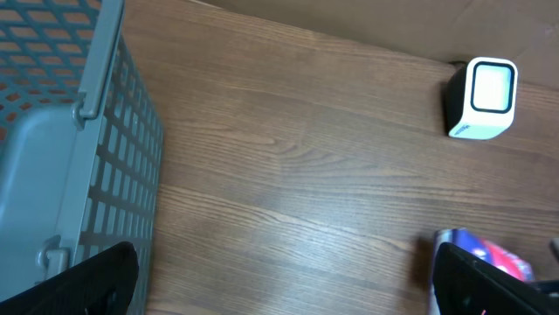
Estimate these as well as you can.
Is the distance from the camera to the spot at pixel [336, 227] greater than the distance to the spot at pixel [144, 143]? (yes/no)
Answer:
Yes
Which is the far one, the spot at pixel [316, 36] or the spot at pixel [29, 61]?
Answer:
The spot at pixel [316, 36]
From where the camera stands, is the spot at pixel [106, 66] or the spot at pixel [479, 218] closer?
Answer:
The spot at pixel [106, 66]
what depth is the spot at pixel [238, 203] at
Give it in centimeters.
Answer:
~46.7 centimeters
